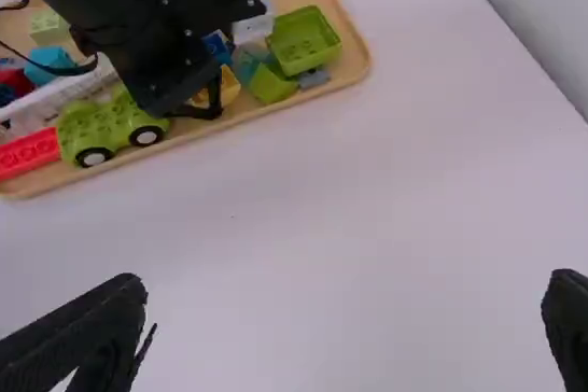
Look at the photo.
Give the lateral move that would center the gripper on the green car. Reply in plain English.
To line the gripper up with the green car, it needs to move 8.5 in left.

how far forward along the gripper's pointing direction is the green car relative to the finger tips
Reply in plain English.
Only counting the approach direction, the green car is forward of the fingertip plane by 10.8 in.

